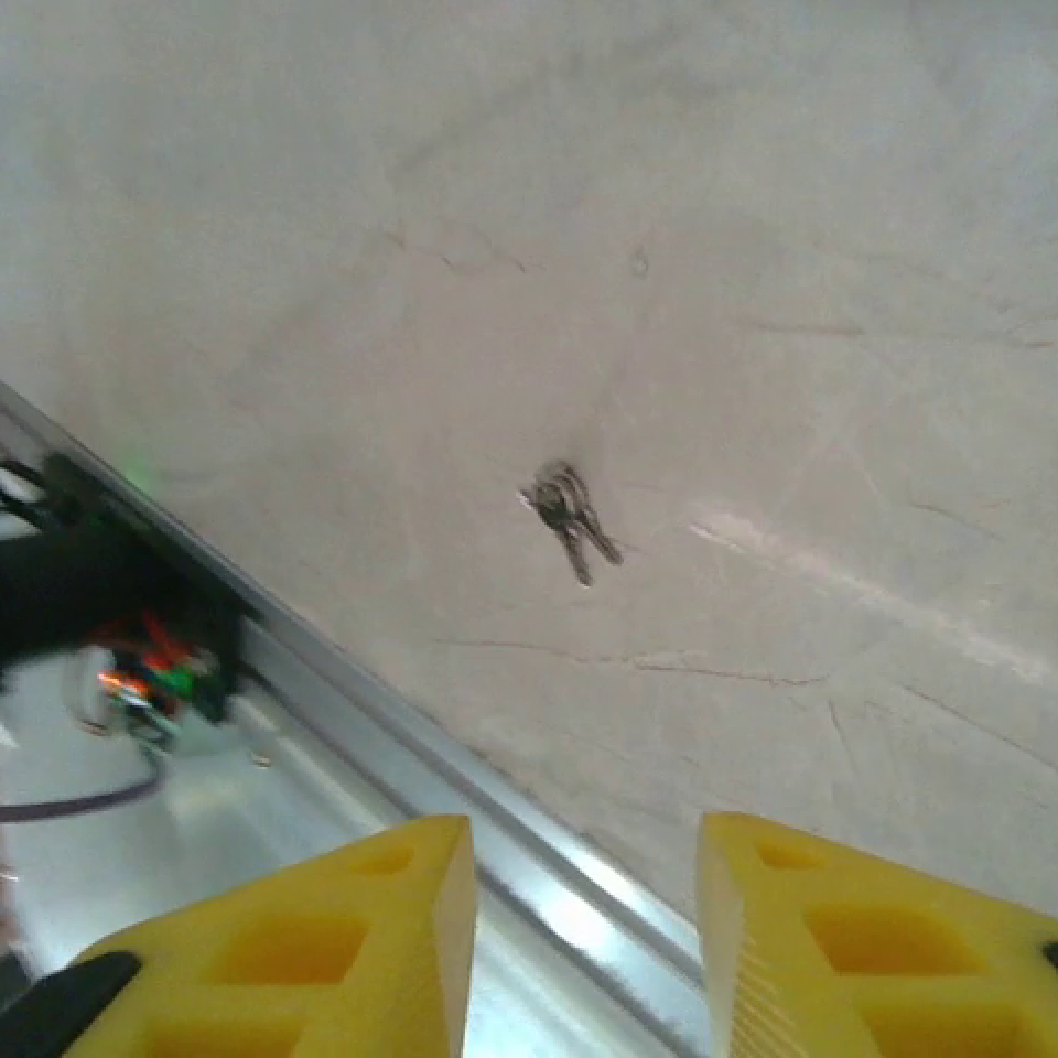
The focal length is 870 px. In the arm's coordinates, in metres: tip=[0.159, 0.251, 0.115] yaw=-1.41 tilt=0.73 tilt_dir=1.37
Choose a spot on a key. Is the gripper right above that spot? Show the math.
Key: at (571, 516)
Where the gripper would land: (927, 609)
Error right in the image ~ -0.094 m
Error up in the image ~ 0.007 m
Image right, in the arm's axes = (cos(yaw), sin(yaw)) = (cos(-1.41), sin(-1.41)) = (0.160, -0.987)
Image up, in the arm's axes = (-sin(yaw), cos(yaw)) = (0.987, 0.160)
Move = error right * image right + error up * image up = -0.094 * (0.160, -0.987) + 0.007 * (0.987, 0.160) = (-0.008, 0.094) m
New position = tip + move = (0.159, 0.251) + (-0.008, 0.094) = (0.151, 0.345) m
Distance to move = sqrt((-0.008)**2 + 0.094**2) = 0.094 m
Lined up (within 0.02 m)? 0.094 >= 0.02, so no
